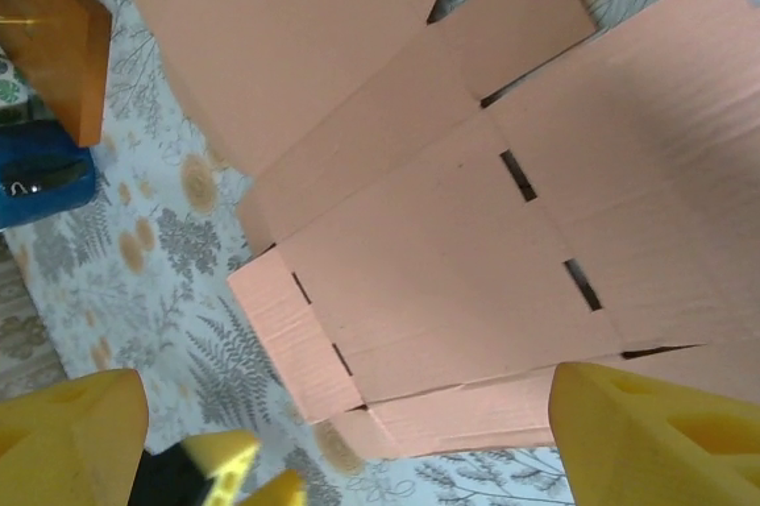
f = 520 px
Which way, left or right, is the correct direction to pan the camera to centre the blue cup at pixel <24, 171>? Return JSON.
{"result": "left"}
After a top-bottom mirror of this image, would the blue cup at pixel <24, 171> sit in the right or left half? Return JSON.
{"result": "left"}
